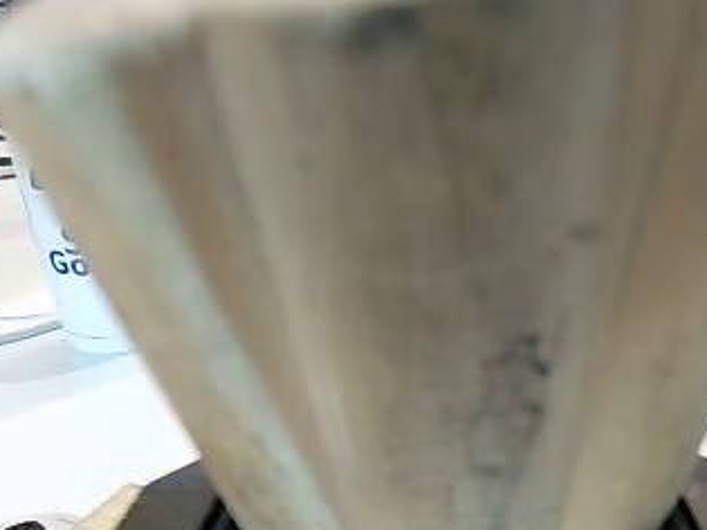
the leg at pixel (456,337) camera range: 4.9 cm
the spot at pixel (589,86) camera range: 4.0 cm
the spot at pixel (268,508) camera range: 6.4 cm
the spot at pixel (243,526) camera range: 6.8 cm
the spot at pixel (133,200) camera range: 4.9 cm
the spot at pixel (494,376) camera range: 5.1 cm
